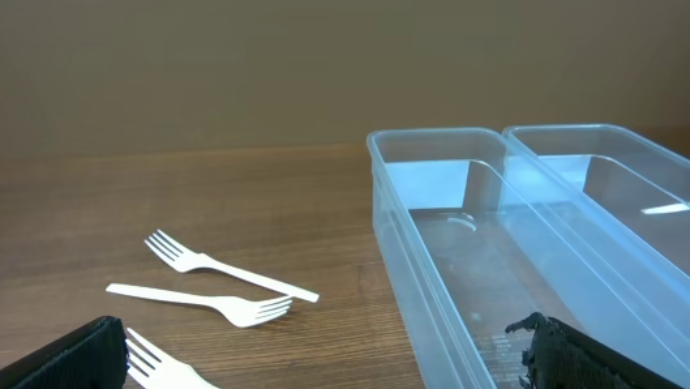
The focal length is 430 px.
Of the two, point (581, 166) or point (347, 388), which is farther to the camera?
point (581, 166)

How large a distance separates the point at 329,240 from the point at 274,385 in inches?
6.54

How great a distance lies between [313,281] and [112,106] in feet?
1.265

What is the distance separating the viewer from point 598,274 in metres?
0.307

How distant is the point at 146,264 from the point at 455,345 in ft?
0.979

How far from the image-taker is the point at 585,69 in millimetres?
636

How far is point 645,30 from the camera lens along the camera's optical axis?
24.32 inches

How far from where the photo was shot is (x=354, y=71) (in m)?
0.579

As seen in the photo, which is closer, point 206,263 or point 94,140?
point 206,263

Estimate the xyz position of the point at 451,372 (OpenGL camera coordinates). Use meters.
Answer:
(0.054, -0.090, -0.217)

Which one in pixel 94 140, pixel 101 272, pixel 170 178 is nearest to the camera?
pixel 101 272

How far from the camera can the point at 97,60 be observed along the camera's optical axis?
519 millimetres

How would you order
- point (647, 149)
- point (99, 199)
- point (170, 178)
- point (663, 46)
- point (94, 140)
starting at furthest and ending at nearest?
point (663, 46), point (94, 140), point (170, 178), point (99, 199), point (647, 149)

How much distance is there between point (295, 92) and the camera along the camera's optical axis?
58.1cm

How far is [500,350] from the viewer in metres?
0.311

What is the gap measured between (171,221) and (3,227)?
6.89 inches

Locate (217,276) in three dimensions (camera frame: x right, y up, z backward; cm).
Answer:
(-11.4, -7.2, -37.4)

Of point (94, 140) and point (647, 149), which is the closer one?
point (647, 149)

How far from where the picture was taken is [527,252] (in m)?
0.401

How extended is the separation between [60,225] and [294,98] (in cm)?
32.0

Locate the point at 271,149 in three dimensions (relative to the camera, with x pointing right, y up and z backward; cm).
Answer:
(-10.6, 6.5, -60.7)

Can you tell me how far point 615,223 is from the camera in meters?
0.286

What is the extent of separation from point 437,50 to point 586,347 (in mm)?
559
